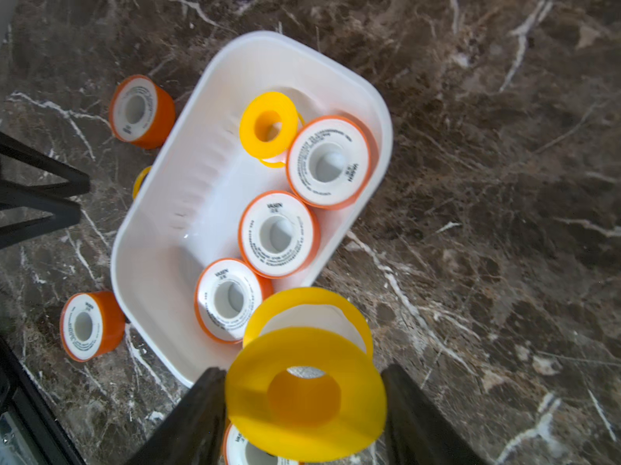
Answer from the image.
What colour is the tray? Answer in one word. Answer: White
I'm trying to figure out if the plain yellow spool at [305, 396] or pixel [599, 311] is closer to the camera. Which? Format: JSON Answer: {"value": "plain yellow spool at [305, 396]"}
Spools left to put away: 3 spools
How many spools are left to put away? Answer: 3 spools
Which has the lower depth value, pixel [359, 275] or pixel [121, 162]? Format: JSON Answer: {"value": "pixel [359, 275]"}
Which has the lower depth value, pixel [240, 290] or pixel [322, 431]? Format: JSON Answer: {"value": "pixel [322, 431]"}
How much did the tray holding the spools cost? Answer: Can't tell from the photo
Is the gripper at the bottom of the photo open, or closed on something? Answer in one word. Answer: Closed
